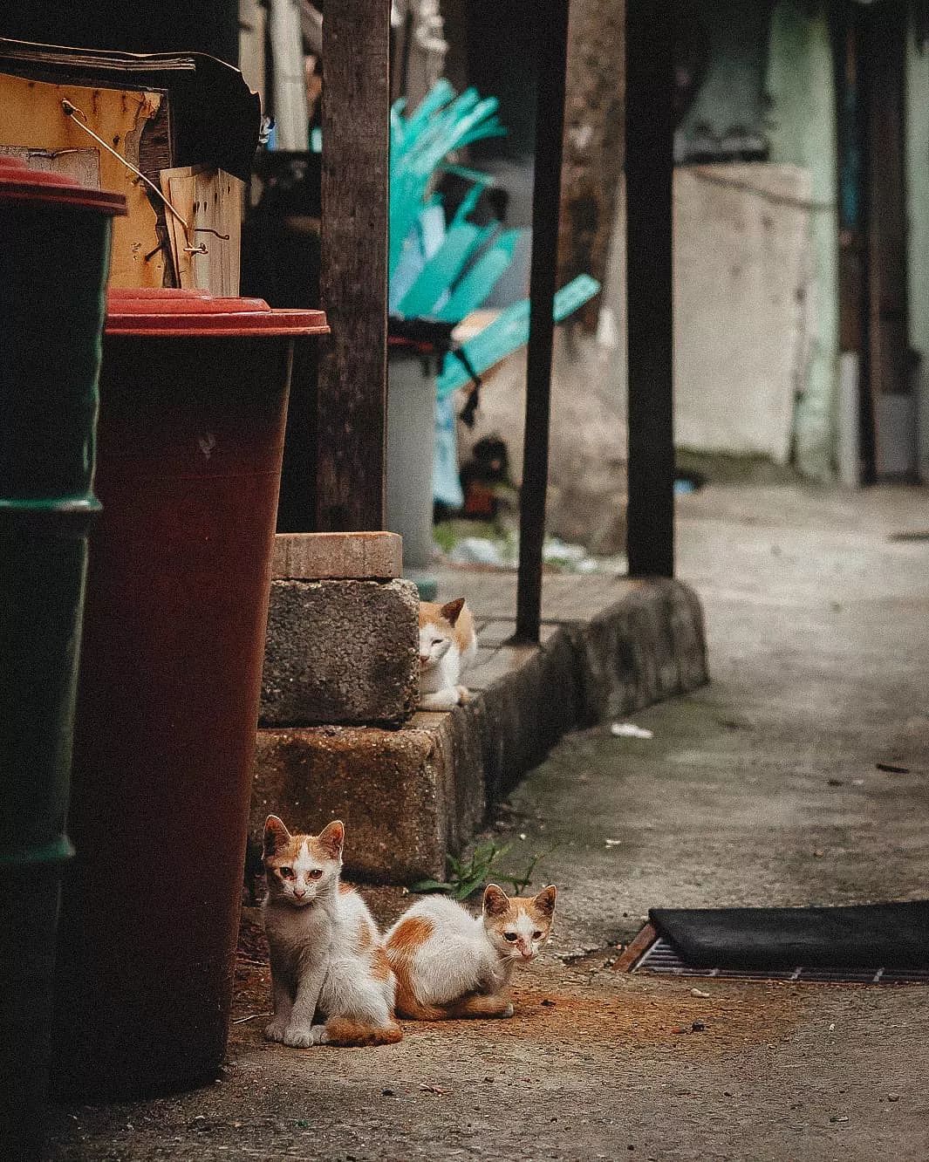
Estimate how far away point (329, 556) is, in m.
3.88
